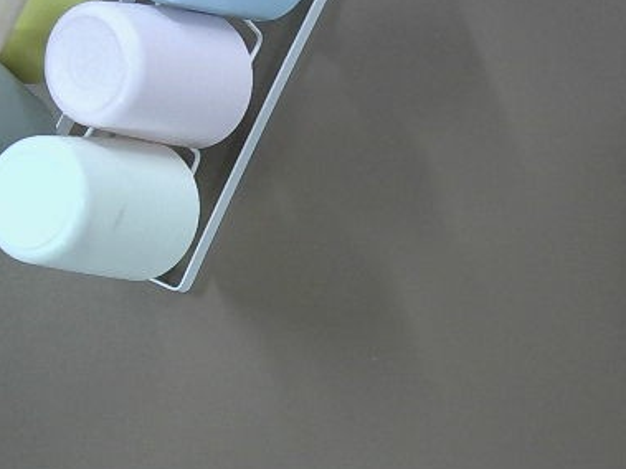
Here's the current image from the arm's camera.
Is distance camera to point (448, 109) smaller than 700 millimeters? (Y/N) Y
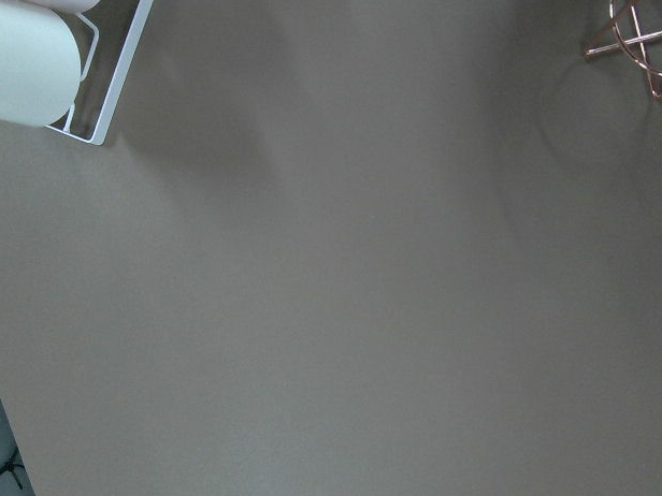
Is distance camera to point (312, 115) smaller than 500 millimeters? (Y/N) Y
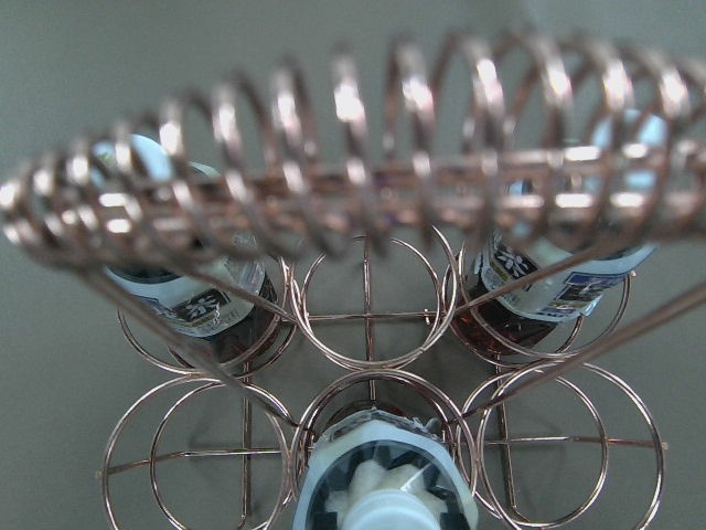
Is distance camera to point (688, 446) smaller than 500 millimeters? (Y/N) Y
